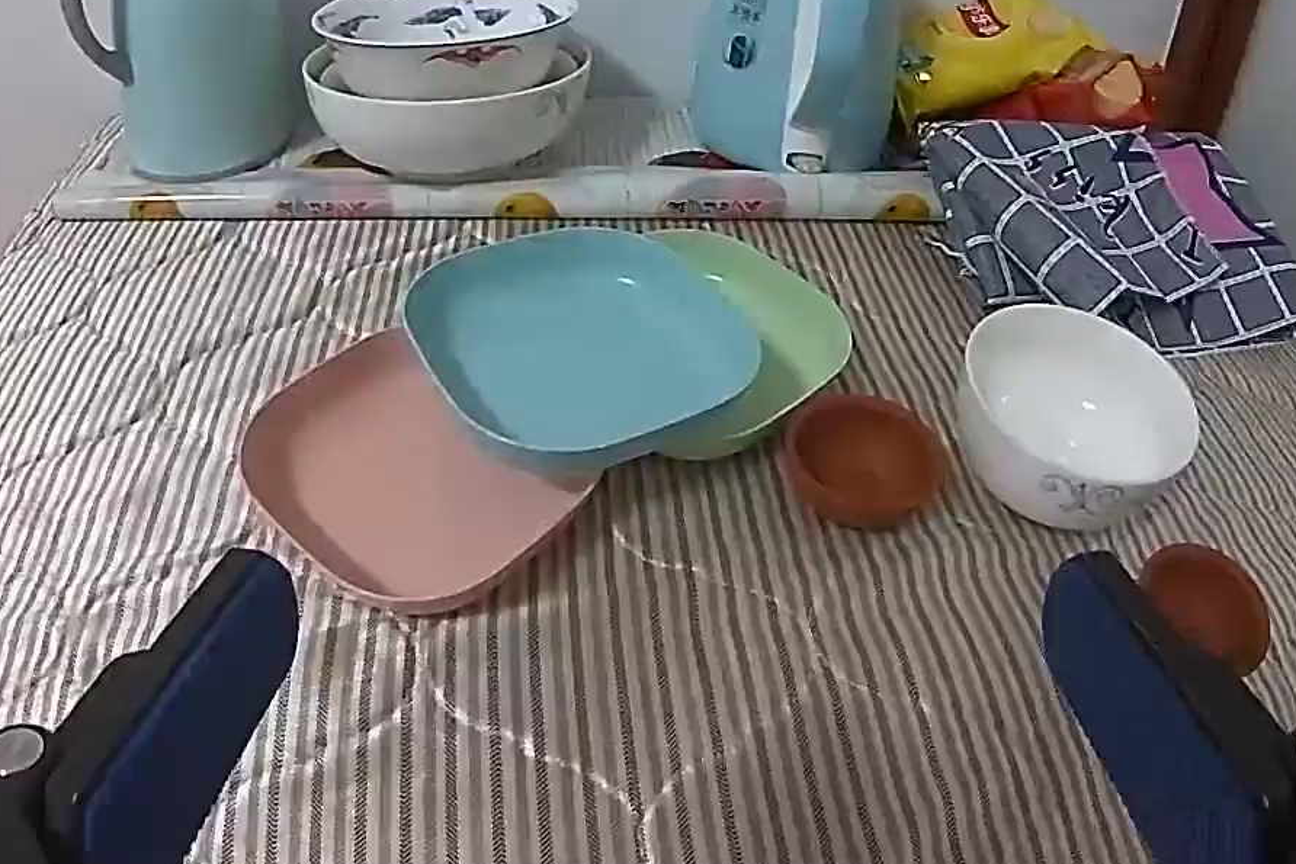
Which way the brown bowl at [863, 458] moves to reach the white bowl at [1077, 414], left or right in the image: right.
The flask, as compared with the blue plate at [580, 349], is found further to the left in the image.
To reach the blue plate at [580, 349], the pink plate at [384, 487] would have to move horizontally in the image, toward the right.
